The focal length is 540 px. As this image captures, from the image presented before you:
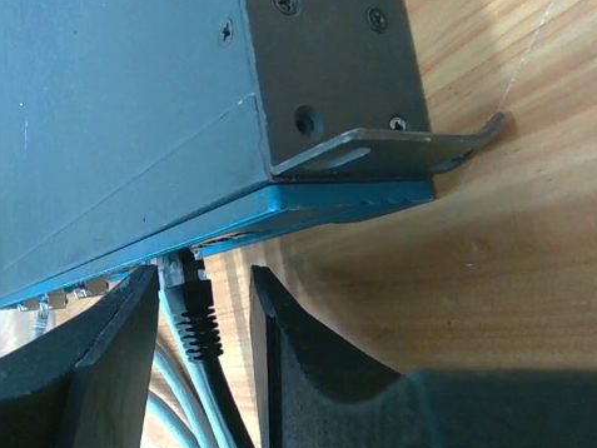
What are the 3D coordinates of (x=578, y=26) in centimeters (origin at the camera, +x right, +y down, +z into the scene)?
(4.6, -3.3, 9.4)

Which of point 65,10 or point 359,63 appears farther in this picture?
point 65,10

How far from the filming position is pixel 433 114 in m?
0.117

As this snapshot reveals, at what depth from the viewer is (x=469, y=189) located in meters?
0.112

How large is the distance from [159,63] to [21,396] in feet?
0.281

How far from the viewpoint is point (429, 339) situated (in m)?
0.121

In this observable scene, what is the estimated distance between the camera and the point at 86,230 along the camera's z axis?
17.1 centimetres

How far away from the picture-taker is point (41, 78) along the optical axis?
8.07 inches

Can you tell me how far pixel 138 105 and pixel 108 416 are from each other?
0.077 metres

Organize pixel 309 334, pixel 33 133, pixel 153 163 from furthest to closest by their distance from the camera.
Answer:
pixel 33 133, pixel 153 163, pixel 309 334

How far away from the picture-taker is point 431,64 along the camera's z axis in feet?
0.383

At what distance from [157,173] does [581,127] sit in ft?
0.279

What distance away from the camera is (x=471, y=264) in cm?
11.3

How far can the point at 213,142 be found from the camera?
10.3 cm

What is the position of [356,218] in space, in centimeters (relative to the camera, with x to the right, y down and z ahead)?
(1.3, -0.1, 12.9)

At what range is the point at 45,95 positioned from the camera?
20.1 cm

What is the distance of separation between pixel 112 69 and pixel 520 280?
0.371 feet

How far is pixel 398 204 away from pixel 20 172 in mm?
209

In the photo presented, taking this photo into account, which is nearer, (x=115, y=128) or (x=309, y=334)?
(x=309, y=334)

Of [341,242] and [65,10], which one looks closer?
[341,242]

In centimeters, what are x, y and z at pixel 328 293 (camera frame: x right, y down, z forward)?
(0.7, 1.8, 14.6)

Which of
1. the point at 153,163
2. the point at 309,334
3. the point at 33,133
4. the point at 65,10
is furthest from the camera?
the point at 33,133

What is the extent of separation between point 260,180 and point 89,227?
9.8 centimetres
